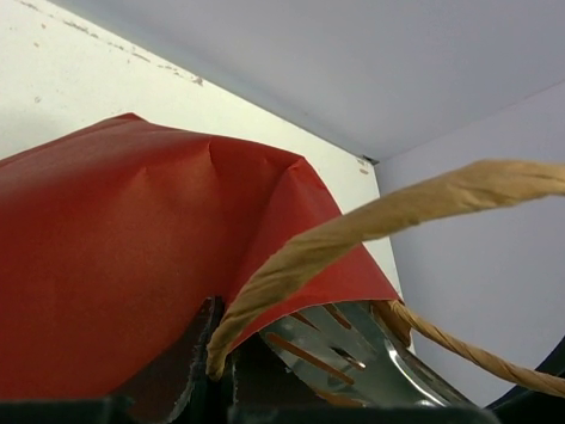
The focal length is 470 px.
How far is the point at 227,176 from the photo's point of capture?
0.164 metres

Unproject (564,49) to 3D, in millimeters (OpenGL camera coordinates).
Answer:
(407, 235, -699)

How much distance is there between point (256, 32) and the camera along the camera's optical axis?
571mm

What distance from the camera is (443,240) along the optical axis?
861mm

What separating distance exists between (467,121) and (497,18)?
0.268 metres

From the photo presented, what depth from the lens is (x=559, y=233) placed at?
2.468 feet

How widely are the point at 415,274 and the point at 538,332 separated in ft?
0.725

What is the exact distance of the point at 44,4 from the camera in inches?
17.25

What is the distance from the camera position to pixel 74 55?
0.445 metres

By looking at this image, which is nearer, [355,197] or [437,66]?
[437,66]

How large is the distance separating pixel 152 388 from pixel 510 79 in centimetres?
80.9

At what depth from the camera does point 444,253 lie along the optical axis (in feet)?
2.810

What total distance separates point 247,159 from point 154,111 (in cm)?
37.5

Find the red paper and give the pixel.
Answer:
(72,275)

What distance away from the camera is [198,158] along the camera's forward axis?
0.552 ft

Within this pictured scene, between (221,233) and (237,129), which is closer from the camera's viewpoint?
(221,233)

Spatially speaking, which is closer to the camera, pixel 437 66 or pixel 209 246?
pixel 209 246

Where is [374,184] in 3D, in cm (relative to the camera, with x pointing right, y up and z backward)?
(17.3, 5.1, -89.5)
